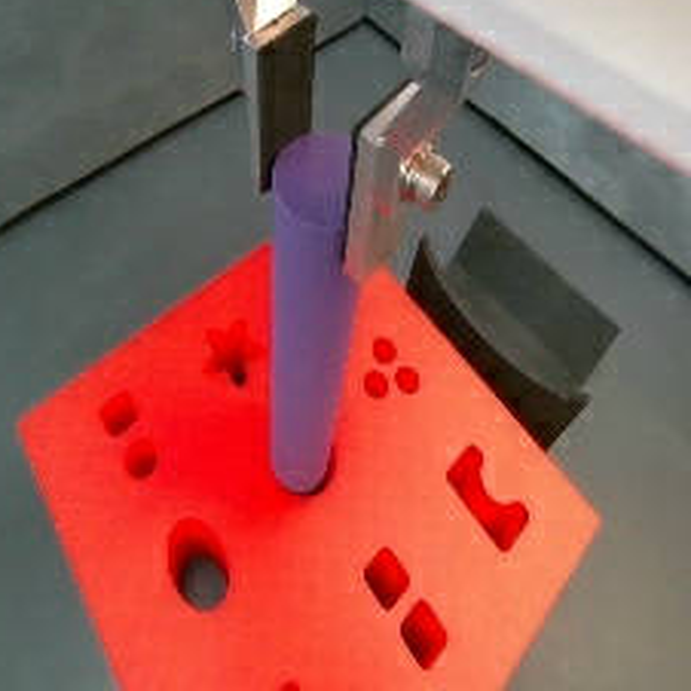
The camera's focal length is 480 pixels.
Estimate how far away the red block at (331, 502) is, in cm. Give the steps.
Actual span ≈ 22.8 cm
Endpoints: (111, 659), (487, 391)
Apparent span = √((487 − 111)² + (659 − 391)²) = 462 px
Distance = focal length × actual span ÷ apparent span = 480 × 22.8 ÷ 462 = 23.7 cm
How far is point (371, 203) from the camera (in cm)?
12.2
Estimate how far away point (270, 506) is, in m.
0.250
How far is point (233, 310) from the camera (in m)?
0.307
